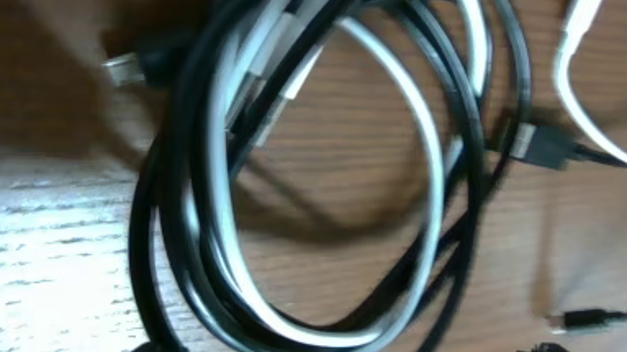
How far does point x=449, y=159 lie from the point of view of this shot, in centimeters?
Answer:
around 17 centimeters
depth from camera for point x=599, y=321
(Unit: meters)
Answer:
around 0.27 meters
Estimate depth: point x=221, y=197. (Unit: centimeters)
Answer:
around 11 centimeters
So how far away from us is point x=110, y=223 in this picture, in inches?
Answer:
around 5 inches
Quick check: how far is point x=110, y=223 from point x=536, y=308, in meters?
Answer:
around 0.19 meters
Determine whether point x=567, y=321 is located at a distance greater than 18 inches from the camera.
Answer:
nope
